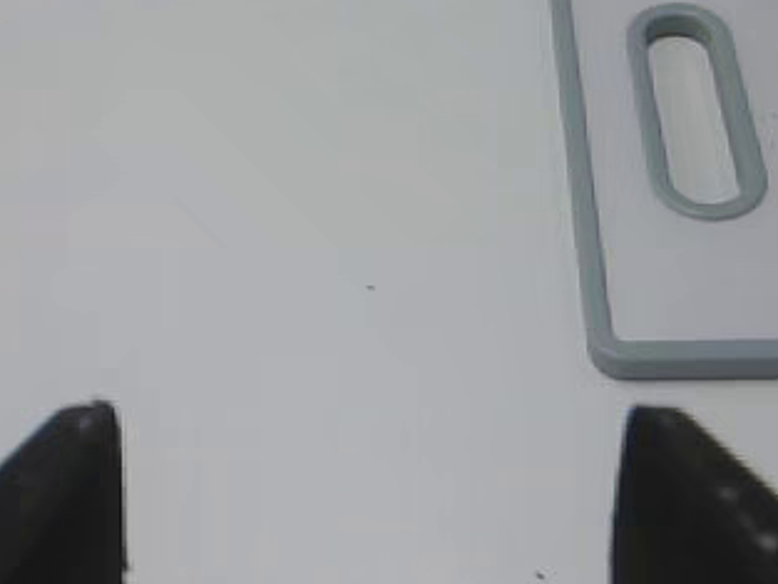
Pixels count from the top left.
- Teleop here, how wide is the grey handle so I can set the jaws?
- 4.1 cm, roughly.
